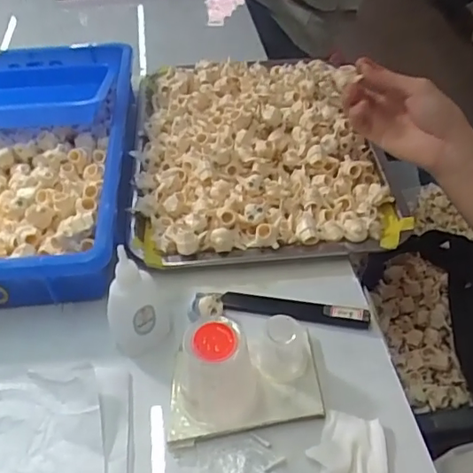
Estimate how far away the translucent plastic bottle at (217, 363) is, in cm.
35.1
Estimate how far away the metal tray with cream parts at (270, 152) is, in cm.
56.5
